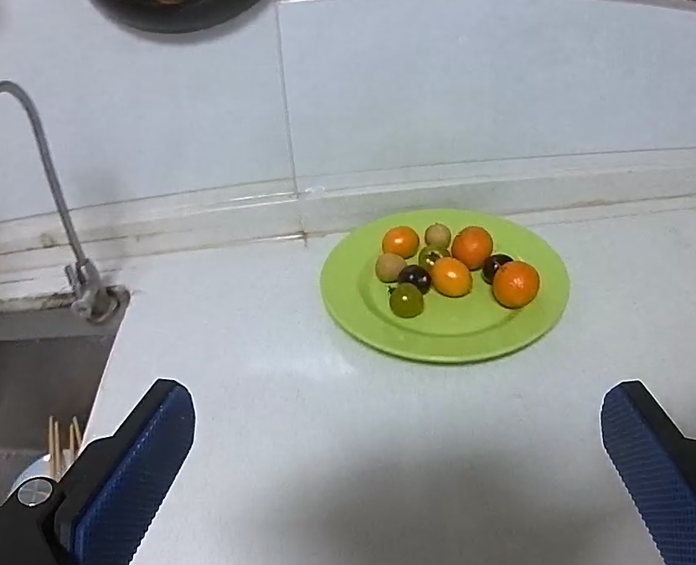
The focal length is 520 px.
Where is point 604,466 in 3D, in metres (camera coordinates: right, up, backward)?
(0.166, -0.126, -0.295)

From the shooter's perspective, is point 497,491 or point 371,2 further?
point 371,2

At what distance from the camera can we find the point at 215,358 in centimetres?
41.4

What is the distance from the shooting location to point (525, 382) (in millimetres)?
365

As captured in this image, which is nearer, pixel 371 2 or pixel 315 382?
pixel 315 382

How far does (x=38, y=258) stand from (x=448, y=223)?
480 millimetres

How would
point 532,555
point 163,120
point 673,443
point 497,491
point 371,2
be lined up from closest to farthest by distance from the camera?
point 673,443 < point 532,555 < point 497,491 < point 371,2 < point 163,120

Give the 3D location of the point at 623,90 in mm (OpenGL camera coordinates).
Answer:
(311, 215, -494)

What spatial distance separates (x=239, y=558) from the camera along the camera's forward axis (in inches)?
10.75

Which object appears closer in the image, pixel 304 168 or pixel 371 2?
pixel 371 2

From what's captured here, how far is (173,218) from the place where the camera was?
1.752 ft

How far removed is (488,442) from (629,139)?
1.381 ft

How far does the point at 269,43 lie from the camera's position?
1.461 ft

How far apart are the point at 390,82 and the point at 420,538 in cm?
40.3

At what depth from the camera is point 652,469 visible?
0.082 m

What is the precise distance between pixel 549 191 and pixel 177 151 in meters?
0.412

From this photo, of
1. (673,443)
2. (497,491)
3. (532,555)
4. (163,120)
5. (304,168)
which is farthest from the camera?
(304,168)

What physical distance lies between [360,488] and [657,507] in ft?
0.826

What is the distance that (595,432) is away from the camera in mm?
318

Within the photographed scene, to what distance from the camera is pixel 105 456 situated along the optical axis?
8.5 centimetres

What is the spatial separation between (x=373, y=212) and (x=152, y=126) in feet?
0.826

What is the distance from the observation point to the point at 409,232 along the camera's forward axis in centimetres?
48.8

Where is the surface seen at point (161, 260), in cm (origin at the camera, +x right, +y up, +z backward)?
(-20.7, 2.1, -54.2)
